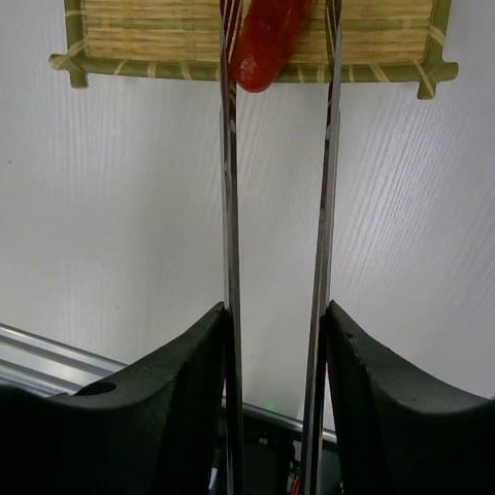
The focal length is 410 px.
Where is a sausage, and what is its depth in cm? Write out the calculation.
Pixel: (272, 26)
Opposite edges: (241, 32), (293, 51)
Size in pixels = sqrt((293 - 241)**2 + (51 - 32)**2) = 55 px
Real size ~ 2.8 cm
Distance from the camera = focal length * real size / size in pixels = 410 * 2.8 / 55 = 20.9 cm
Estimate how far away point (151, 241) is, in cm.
30.2
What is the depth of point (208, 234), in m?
0.29
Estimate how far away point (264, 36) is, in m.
0.20
